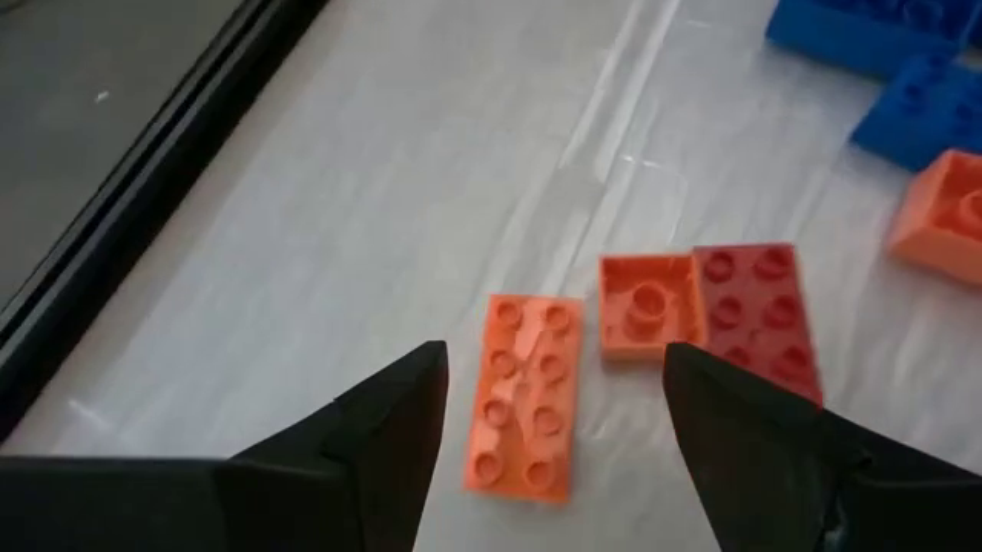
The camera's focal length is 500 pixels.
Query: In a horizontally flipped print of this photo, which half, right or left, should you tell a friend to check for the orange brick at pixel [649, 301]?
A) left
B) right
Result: A
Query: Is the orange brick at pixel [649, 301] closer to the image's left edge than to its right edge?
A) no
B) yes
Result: A
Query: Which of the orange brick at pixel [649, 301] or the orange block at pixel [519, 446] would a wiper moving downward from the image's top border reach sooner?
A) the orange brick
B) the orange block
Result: A
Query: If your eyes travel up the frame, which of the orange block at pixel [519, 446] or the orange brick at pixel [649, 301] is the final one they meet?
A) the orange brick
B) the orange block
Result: A
